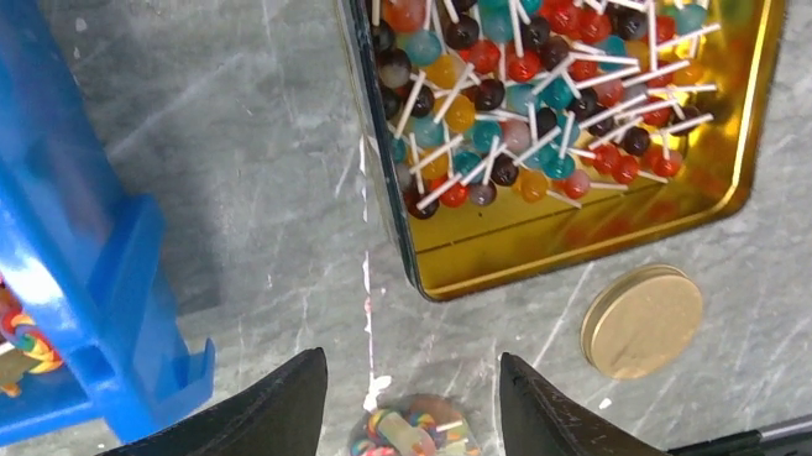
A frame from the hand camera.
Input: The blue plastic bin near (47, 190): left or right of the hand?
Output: left
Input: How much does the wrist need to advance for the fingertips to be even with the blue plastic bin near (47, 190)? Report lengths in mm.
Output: 36
